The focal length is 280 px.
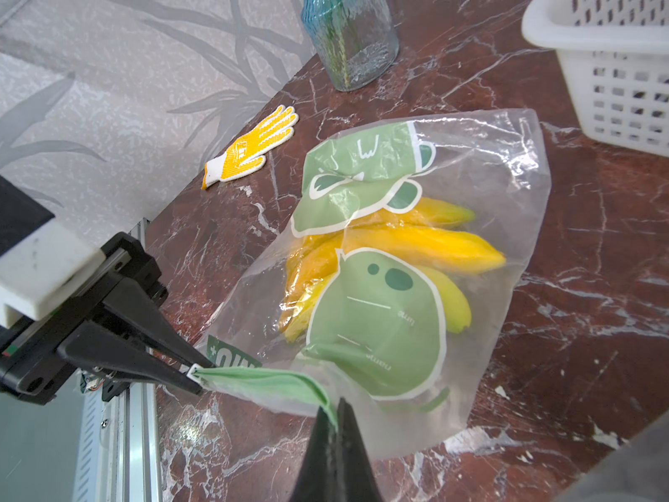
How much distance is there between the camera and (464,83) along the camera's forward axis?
1.129ft

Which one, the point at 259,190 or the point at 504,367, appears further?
the point at 259,190

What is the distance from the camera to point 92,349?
0.161 meters

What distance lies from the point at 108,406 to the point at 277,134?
0.465m

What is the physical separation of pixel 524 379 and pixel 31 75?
2.610 ft

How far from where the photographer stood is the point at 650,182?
19.9 centimetres

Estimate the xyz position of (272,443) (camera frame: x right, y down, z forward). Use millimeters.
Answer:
(-53, 153, 240)

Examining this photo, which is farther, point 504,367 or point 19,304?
point 504,367

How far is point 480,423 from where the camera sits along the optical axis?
0.179m

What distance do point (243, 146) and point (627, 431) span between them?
60.5cm

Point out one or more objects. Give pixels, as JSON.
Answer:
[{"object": "zip strip", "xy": [271, 377]}]

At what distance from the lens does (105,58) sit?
51.8cm

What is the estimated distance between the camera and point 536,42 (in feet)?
0.568

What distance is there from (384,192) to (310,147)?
0.913 feet

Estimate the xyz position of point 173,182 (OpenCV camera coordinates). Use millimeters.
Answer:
(-380, -152, 667)

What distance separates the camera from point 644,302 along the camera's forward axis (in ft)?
0.556

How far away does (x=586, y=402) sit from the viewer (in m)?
0.160
